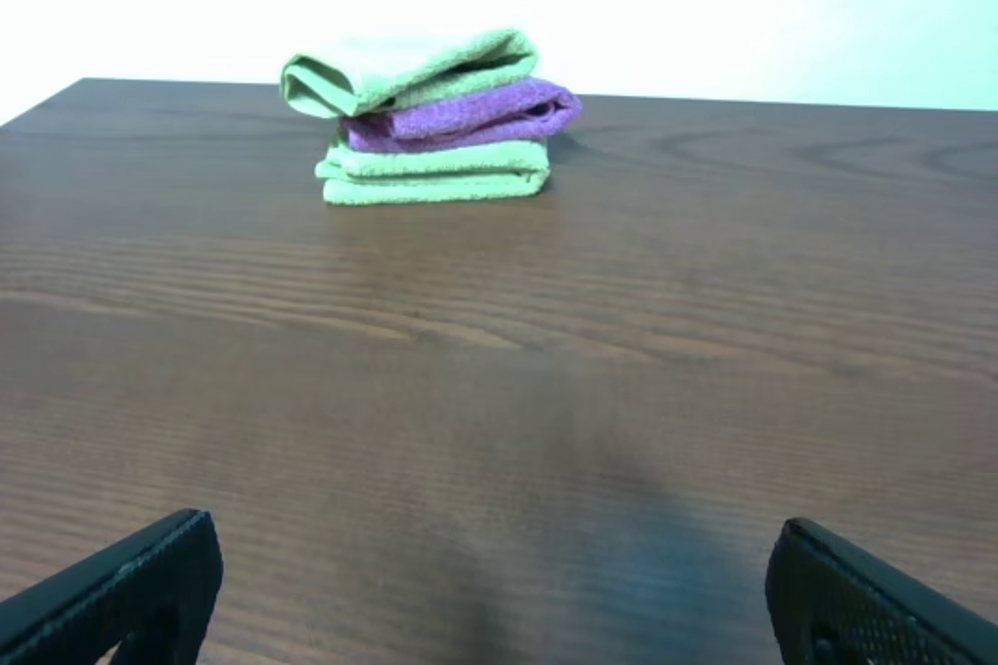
how far is the purple cloth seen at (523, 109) off the gripper centerline, left or right? Report lengths in inches. Answer in a sentence. Answer: Compared with the fingertips, the purple cloth sits off to the side by 0.9 in to the right.
How much approach distance remains between the fingertips and the purple cloth? Report lengths in inches. Answer in a sentence. Answer: Projected onto the approach axis, the distance from the fingertips to the purple cloth comes to 14.5 in.
Before grasping, in my camera's picture, do I need to go up or down to point straight at the purple cloth? Answer in a sentence. Answer: In image space, the end effector points at the purple cloth after moving up.
